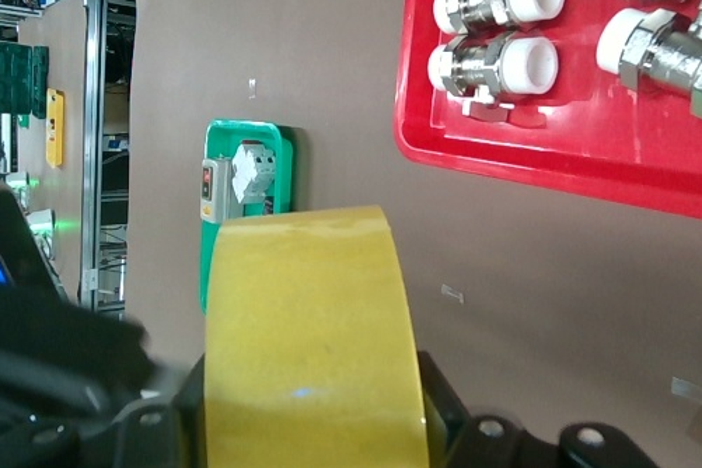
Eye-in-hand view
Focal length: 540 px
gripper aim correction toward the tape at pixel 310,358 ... left: 0.1 centimetres, then up: 2.4 centimetres
